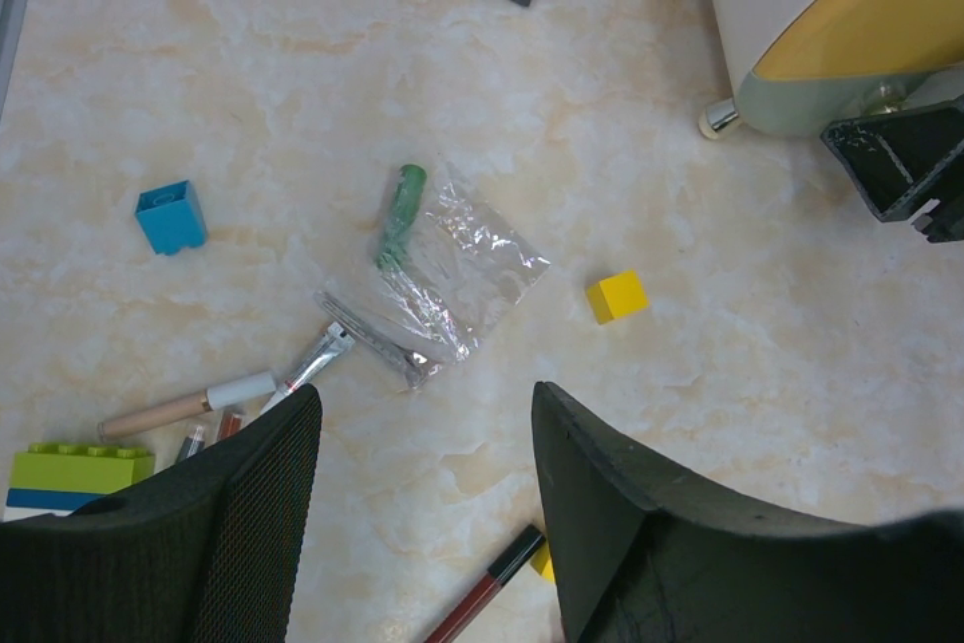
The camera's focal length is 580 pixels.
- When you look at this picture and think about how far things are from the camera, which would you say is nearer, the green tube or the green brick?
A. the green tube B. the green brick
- B
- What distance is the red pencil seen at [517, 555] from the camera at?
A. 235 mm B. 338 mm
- B
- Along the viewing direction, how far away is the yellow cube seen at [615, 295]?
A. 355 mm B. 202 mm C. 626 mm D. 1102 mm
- A
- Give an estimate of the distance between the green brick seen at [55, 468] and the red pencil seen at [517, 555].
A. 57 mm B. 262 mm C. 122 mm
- B
